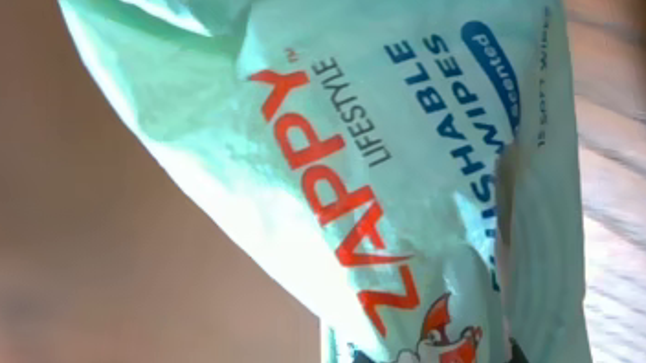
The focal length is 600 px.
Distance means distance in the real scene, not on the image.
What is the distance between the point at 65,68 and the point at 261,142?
0.259 meters

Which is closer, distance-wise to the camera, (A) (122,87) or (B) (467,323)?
(B) (467,323)

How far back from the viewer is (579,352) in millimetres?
107

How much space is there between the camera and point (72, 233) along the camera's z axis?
0.359m

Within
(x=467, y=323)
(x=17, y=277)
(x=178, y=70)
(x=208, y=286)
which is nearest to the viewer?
(x=467, y=323)

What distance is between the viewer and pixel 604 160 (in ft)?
0.493

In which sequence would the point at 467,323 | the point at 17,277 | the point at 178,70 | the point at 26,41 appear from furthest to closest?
the point at 17,277, the point at 26,41, the point at 178,70, the point at 467,323

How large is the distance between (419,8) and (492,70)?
0.54 inches

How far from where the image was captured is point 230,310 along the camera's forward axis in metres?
0.284

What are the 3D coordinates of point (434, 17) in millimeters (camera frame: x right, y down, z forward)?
(16, -23, 83)

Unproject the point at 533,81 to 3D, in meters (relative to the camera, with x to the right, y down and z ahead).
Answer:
(0.033, -0.016, 0.088)

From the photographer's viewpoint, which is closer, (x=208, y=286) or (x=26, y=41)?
(x=208, y=286)

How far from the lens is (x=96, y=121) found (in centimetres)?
30.6

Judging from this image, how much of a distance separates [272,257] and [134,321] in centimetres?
28.4

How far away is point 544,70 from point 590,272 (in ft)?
0.307

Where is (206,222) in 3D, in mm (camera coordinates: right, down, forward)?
(-50, 18, 274)

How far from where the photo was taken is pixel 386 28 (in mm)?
82

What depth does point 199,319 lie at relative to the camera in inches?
11.91

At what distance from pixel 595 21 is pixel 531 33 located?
0.069 metres

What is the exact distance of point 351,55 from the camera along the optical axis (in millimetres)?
81

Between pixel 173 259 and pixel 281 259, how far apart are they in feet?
0.752

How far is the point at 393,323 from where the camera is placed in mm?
72

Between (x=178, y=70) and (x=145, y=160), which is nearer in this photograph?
(x=178, y=70)
